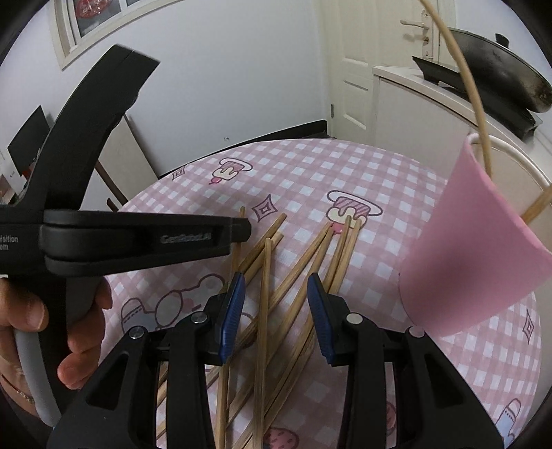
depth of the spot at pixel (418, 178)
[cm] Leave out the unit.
19.4
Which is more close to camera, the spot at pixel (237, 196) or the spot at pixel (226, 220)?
spot at pixel (226, 220)
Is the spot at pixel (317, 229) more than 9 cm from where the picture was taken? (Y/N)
Y
